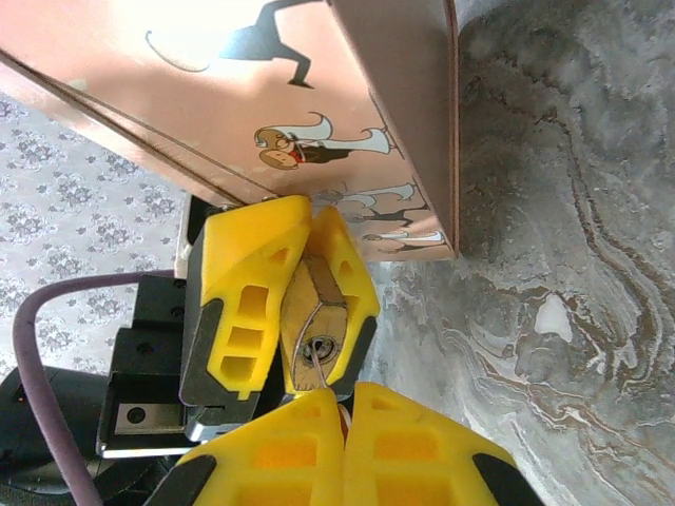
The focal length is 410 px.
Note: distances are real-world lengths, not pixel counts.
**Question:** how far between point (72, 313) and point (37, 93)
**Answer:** Approximately 26.6 in.

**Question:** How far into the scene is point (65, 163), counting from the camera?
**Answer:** Approximately 25.7 in.

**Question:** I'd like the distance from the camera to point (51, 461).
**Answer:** Approximately 7.2 in.

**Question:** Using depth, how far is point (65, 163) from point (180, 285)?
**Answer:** Approximately 24.5 in.

